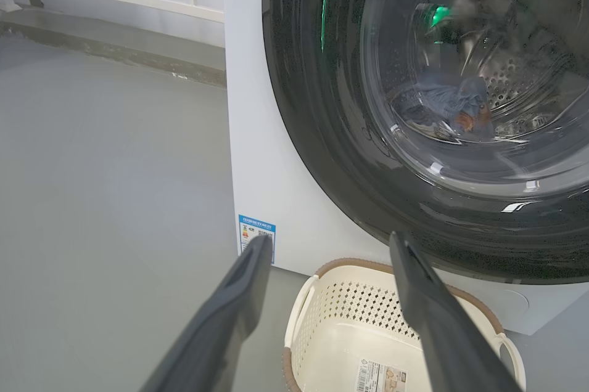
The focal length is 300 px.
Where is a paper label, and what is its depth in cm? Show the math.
Pixel: (380, 378)
Edges: (357, 374), (405, 388)
Size in pixels = √((405 − 357)² + (388 − 374)²) = 50 px
Real size ≈ 7.4 cm
Depth = focal length × real size ÷ size in pixels = 300 × 7.4 ÷ 50 = 44.4 cm
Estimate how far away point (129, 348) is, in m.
0.410
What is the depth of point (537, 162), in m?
0.346
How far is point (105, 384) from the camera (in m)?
0.373
